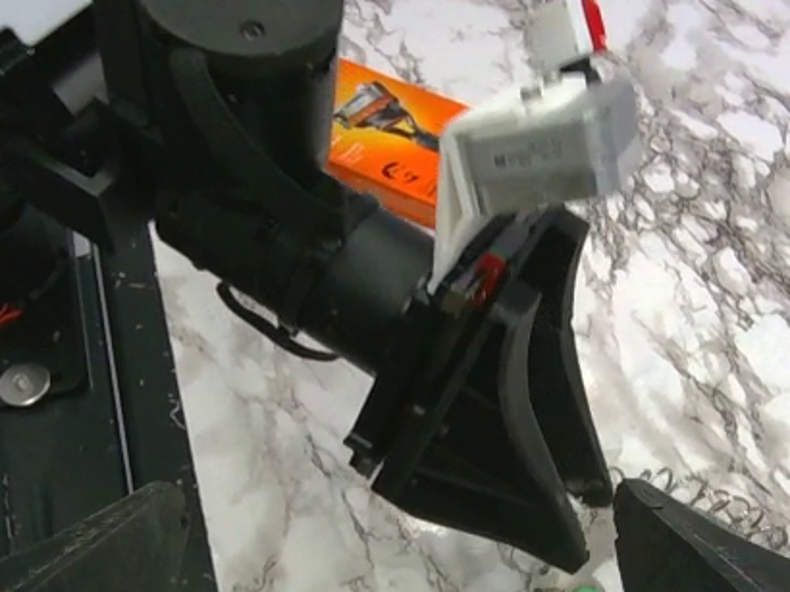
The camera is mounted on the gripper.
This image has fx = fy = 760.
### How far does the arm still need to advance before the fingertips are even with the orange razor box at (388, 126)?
~16.4 inches

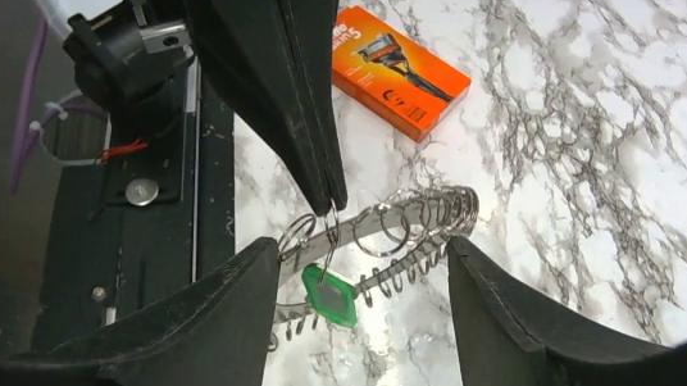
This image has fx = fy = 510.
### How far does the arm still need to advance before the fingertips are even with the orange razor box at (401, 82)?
~14.5 inches

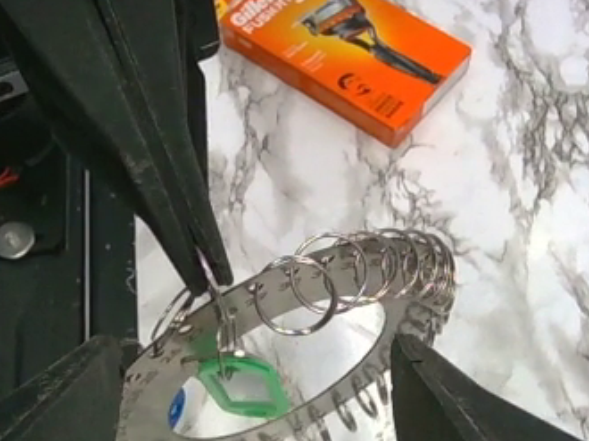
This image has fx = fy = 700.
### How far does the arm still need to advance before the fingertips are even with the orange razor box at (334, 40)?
~15.9 inches

